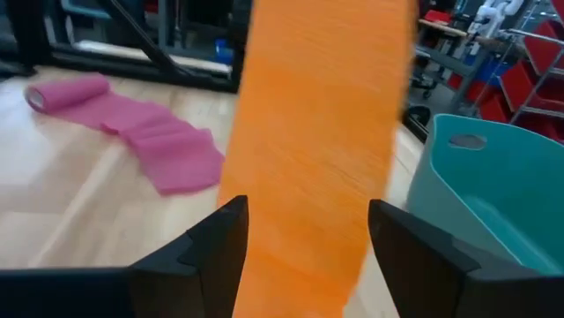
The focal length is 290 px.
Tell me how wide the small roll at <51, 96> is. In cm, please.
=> A gripper closing on the small roll at <51, 96> needs an opening of about 3.9cm.
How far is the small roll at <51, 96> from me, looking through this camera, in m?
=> The depth of the small roll at <51, 96> is 0.373m.
